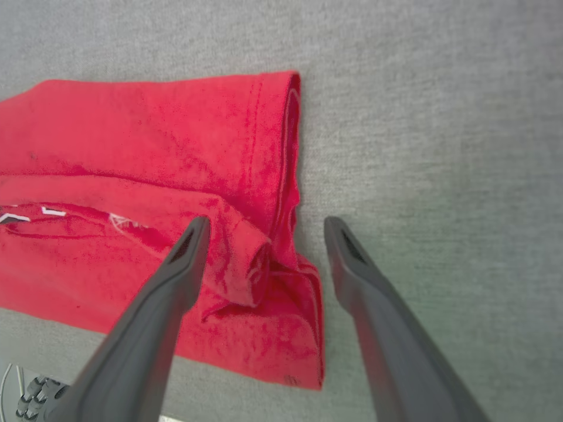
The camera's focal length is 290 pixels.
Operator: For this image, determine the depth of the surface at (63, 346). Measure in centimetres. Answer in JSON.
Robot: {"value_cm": 18.3}
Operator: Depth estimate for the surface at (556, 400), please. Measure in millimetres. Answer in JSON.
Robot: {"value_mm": 101}
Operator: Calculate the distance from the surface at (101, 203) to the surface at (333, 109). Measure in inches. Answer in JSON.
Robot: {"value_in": 4.7}
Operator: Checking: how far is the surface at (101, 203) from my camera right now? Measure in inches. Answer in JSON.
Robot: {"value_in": 5.5}
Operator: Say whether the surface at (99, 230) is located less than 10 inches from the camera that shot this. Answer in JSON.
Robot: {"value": true}
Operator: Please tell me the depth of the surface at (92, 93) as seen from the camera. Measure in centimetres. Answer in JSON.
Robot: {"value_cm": 14.8}
